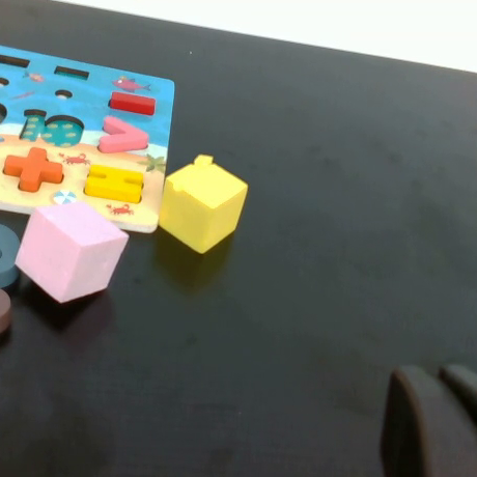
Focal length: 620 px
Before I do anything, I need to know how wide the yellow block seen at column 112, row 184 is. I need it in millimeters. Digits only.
28

